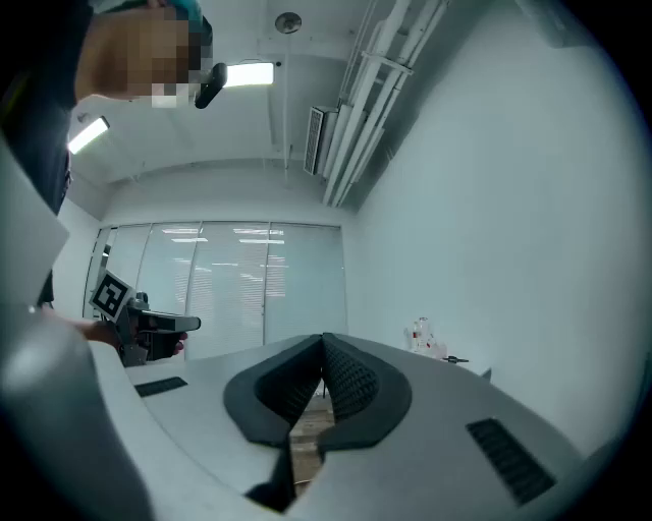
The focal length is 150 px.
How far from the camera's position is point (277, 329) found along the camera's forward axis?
185.5 cm

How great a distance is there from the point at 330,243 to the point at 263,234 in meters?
1.043

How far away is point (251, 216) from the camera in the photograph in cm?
228.5

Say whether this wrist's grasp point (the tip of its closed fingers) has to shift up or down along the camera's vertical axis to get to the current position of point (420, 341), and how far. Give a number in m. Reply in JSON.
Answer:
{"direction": "down", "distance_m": 0.549}

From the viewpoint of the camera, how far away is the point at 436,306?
0.949 meters

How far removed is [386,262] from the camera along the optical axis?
1.673 m

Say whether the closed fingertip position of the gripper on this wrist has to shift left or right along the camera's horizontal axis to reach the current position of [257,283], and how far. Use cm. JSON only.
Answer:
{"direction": "left", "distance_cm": 88.0}

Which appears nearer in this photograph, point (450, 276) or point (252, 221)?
point (450, 276)

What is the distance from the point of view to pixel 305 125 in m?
1.842

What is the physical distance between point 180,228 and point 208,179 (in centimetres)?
107.4

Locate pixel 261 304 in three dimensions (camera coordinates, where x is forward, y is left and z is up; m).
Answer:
(1.917, 0.807, -0.623)

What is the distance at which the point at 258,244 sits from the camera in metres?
2.173

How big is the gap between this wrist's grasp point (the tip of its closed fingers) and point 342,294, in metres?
2.128

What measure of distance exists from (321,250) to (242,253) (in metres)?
1.159

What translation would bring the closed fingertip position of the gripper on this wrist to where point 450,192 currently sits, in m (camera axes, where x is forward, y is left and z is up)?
(0.743, -0.909, 0.510)

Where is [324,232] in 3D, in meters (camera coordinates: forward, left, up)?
(2.445, -0.035, 0.407)

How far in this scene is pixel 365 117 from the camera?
1.244 metres

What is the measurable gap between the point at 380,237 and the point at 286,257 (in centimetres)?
131.1

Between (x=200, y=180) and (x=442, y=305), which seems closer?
(x=442, y=305)

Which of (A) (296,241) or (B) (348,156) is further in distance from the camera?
(A) (296,241)

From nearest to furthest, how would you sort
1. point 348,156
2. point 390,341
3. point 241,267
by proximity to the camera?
point 390,341 → point 348,156 → point 241,267

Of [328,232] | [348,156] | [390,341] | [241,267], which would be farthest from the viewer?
[328,232]

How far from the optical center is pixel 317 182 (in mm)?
2738

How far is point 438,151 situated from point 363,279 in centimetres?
181.6

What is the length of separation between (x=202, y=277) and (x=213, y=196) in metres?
1.411

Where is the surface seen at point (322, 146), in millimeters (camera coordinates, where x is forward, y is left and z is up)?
(1690, -2, 1409)

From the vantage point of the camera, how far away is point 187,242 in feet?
6.418
